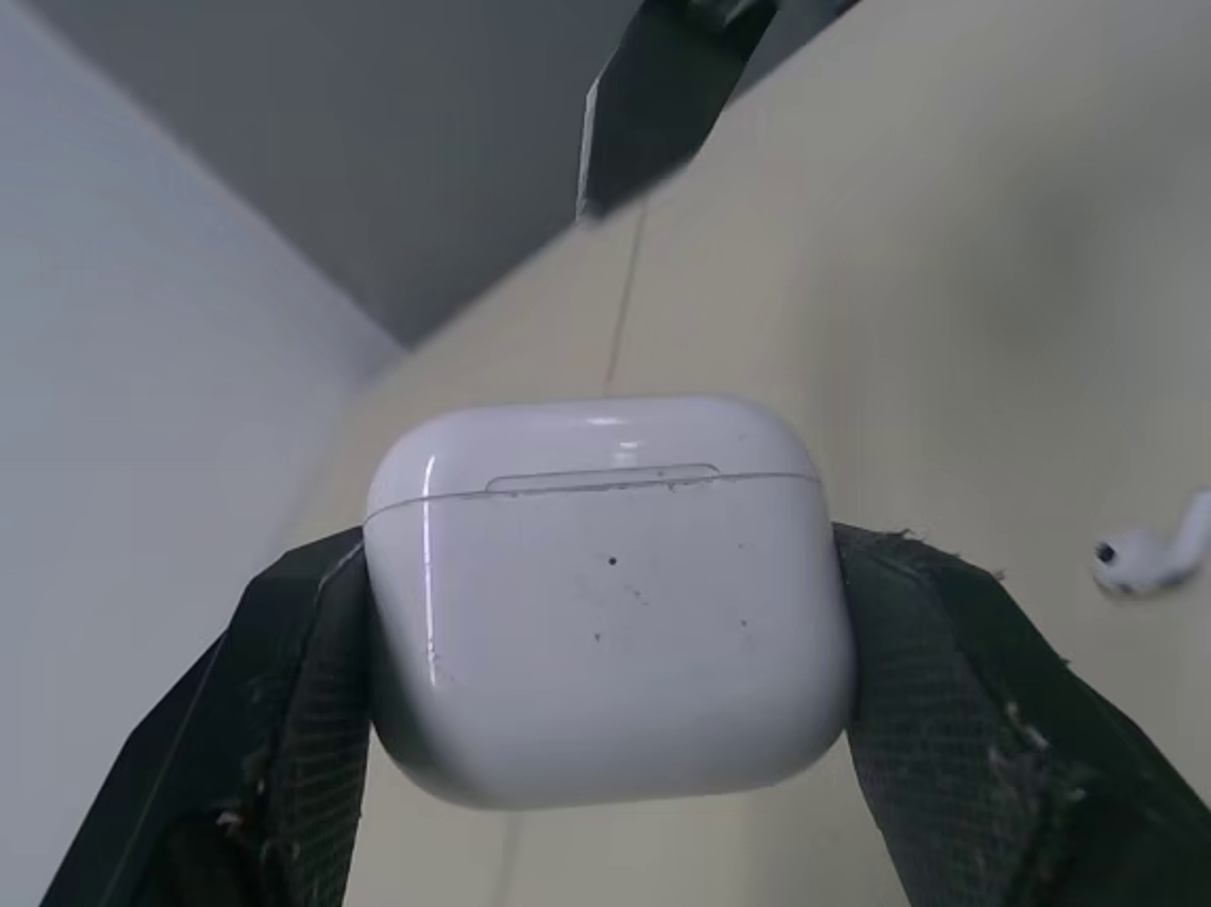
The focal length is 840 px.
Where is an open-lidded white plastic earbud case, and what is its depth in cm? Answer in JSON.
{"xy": [608, 576], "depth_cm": 8.2}
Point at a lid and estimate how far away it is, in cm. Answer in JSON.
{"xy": [600, 441], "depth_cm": 8.8}
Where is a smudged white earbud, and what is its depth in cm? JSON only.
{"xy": [1138, 562], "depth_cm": 18.8}
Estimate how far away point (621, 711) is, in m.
0.08
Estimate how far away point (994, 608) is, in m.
0.07
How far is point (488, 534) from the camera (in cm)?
8.3
